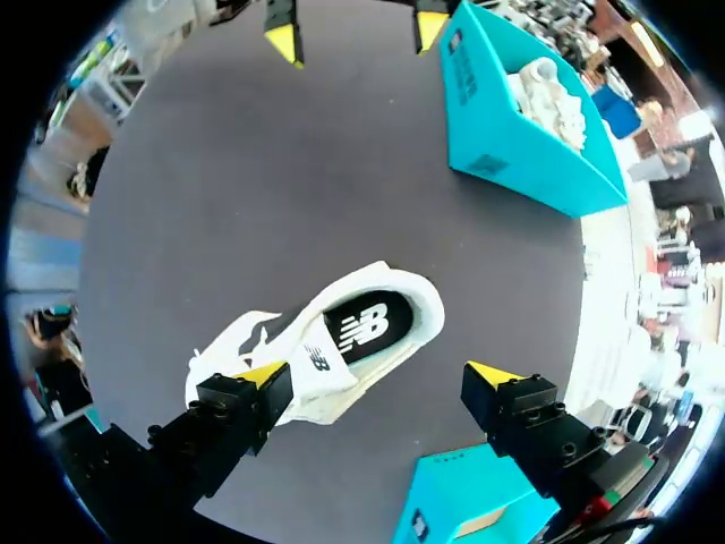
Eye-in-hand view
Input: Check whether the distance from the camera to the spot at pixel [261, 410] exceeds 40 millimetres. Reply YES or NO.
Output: YES.
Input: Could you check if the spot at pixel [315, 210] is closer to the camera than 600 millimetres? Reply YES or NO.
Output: YES.
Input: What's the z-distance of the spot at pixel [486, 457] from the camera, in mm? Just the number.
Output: 257
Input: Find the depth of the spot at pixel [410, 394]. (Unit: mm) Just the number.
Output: 271
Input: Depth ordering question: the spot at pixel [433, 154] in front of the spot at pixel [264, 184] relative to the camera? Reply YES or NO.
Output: NO.
